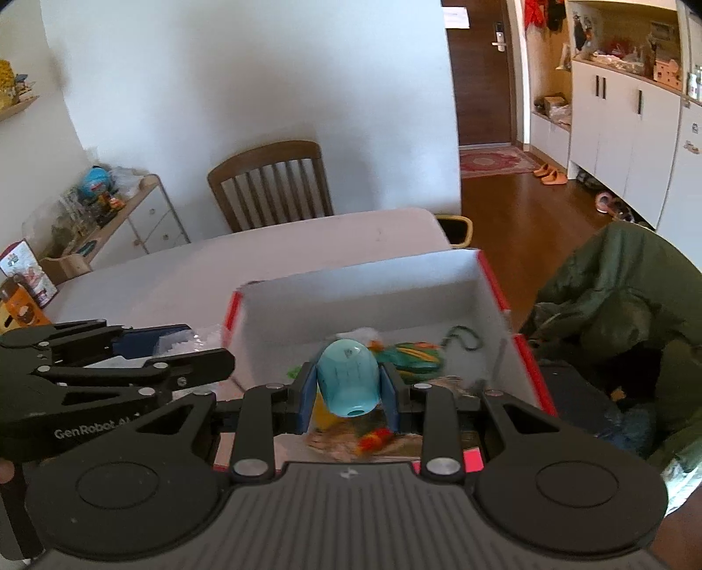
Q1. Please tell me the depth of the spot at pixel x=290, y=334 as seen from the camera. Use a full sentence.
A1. From where the picture was taken, the spot at pixel x=290, y=334 is about 413 mm away.

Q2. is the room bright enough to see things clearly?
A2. yes, it's well lit

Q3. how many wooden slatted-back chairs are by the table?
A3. one

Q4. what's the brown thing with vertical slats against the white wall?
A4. a wooden chair

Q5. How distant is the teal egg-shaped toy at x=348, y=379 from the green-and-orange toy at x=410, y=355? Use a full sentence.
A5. Measured point to point, the green-and-orange toy at x=410, y=355 and the teal egg-shaped toy at x=348, y=379 are 196 mm apart.

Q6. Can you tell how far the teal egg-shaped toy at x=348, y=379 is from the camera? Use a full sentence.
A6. The teal egg-shaped toy at x=348, y=379 is at a depth of 135 mm.

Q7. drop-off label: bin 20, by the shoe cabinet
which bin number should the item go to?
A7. it should go to bin 20.

